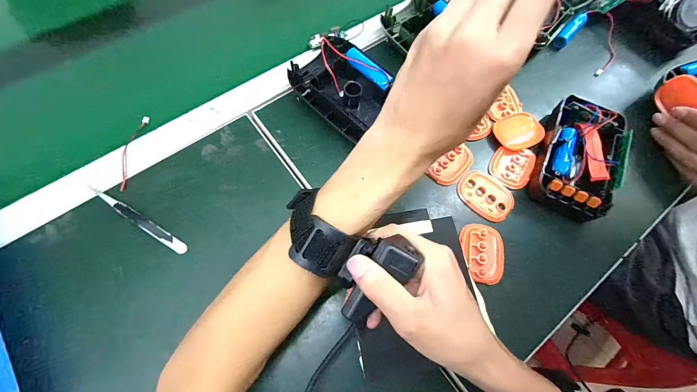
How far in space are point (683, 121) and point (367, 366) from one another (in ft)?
1.50

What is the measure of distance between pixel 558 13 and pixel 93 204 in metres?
0.63

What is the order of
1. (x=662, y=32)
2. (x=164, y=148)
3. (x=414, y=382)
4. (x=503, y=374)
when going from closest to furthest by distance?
(x=503, y=374), (x=414, y=382), (x=164, y=148), (x=662, y=32)

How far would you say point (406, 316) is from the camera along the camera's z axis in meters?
0.21

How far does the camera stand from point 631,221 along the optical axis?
0.42 m

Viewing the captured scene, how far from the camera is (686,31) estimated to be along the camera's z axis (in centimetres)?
43.7

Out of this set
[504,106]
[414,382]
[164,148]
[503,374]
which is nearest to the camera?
[503,374]

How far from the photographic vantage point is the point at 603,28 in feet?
1.53

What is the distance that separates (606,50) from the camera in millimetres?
459

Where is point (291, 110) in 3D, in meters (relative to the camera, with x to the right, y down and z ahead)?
(-0.074, -0.110, 0.402)

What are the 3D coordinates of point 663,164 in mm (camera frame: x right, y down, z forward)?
(405, -41, 402)

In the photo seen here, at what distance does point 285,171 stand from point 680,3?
0.59 meters

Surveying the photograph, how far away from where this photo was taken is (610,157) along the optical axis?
35.4 cm

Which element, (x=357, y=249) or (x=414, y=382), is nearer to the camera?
(x=357, y=249)

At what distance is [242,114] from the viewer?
1.278 feet

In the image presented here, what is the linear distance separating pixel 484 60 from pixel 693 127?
0.38m

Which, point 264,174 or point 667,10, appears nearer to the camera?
point 264,174

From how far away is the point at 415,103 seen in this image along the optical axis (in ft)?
0.67

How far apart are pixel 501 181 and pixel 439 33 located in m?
0.24

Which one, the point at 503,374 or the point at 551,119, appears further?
the point at 551,119

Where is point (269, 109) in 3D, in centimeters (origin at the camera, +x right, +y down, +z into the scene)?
(-10.1, -11.0, 40.1)

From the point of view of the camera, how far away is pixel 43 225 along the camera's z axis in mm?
326

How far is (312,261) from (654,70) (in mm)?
588
